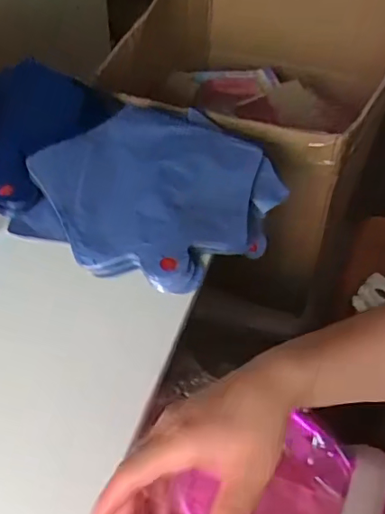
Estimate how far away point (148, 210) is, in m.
0.55
